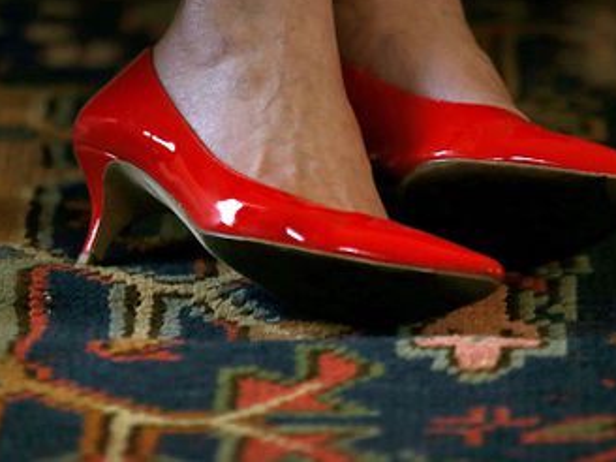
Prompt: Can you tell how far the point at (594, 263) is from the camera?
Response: Roughly 161.5 centimetres

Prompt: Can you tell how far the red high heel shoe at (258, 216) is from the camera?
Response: Roughly 147.8 centimetres

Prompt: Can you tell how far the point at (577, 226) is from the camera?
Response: Roughly 156.8 centimetres

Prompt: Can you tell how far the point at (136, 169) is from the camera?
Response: Roughly 159.4 centimetres

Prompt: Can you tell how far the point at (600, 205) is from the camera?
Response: Roughly 154.8 centimetres

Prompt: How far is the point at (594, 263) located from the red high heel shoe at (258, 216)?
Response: Roughly 24.6 centimetres

